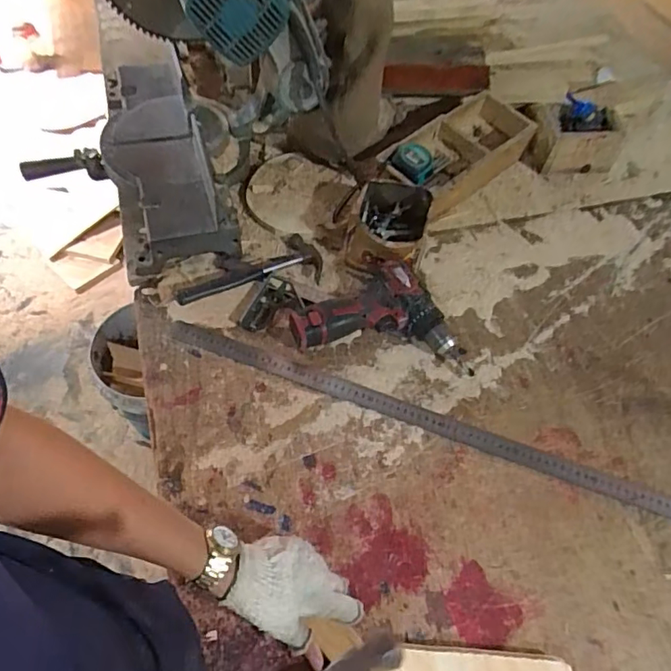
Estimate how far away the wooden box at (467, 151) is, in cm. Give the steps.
Edges: (529, 119), (428, 228)
Actual size ≈ 25.7 cm
Size in the image = √((529 − 428)² + (228 − 119)²) = 149 px
Focal length ≈ 520 px
Depth = focal length × actual size ÷ size in the image = 520 × 25.7 ÷ 149 = 89.7 cm
